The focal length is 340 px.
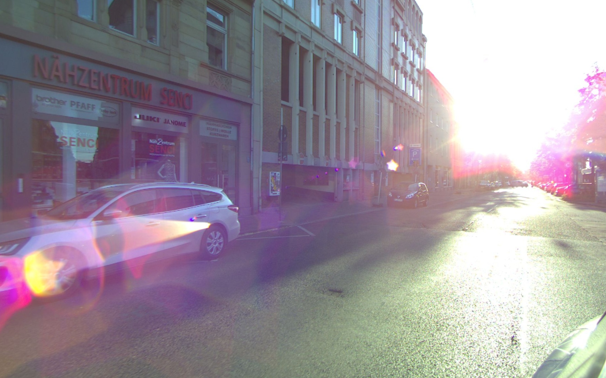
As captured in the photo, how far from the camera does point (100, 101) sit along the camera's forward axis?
9005 millimetres

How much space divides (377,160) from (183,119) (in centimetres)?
1697

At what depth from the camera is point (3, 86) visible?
7.25 metres

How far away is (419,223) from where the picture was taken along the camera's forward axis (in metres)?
11.6

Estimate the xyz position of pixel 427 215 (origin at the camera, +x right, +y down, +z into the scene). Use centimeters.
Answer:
(518, 105, 1429)

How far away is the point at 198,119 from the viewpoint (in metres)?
11.7

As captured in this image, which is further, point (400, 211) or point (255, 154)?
point (400, 211)

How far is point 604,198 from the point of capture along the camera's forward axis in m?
25.9

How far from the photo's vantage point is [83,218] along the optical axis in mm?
4616

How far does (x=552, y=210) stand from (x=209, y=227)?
18.2m

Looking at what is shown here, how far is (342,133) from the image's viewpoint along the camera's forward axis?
20.9 meters

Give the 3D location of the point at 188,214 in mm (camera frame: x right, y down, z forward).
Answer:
(-2038, 436, 6011)

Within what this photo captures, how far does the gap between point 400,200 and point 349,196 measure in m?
3.48

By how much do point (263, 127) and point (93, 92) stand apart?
7.01 m

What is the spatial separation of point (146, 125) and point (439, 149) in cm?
3976

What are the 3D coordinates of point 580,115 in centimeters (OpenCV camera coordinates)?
(2356, -607, 2932)

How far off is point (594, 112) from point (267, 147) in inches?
1169

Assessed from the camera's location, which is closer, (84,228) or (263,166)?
(84,228)

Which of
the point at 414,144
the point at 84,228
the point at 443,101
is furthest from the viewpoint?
the point at 443,101

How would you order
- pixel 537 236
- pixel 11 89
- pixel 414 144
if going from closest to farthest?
1. pixel 11 89
2. pixel 537 236
3. pixel 414 144

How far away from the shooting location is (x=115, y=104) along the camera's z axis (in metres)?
9.35

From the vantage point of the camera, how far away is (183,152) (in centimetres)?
1155

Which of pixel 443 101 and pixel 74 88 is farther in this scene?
pixel 443 101
